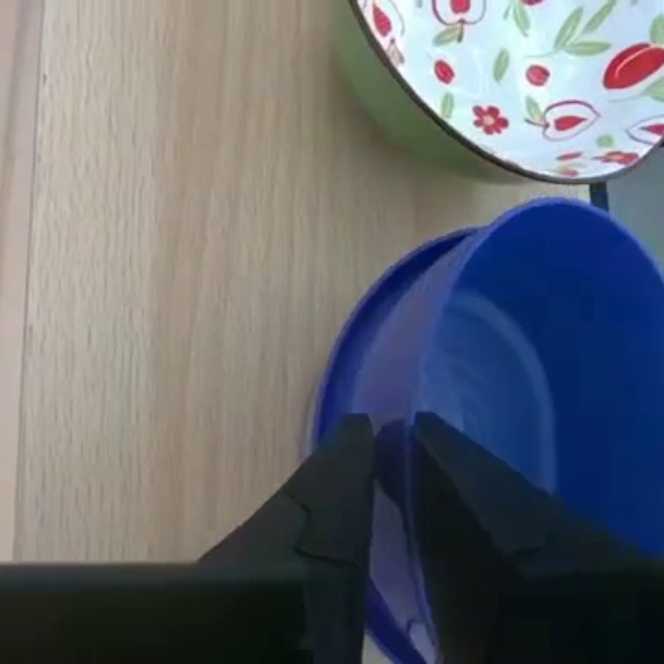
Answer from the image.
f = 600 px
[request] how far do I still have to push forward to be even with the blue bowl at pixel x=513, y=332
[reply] 6.8 cm
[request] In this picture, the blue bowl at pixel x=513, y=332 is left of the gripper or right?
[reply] right
